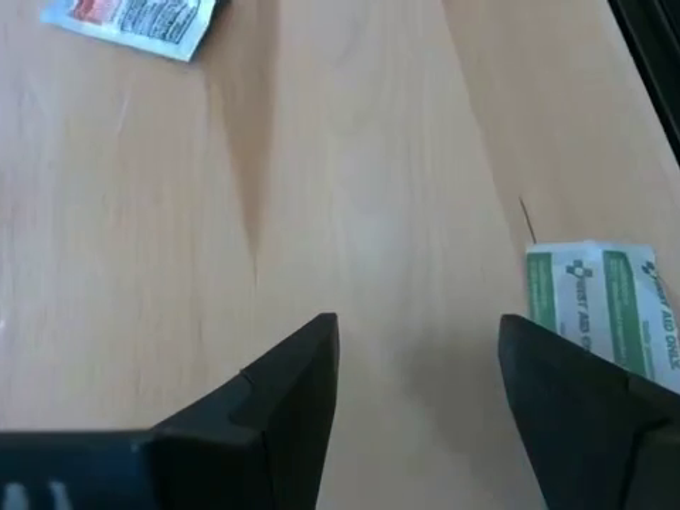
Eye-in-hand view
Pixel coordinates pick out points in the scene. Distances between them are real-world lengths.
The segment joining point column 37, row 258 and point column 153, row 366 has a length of 5.1 cm.
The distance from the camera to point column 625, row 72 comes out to 13.1 cm.
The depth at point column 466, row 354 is 11.6 cm.
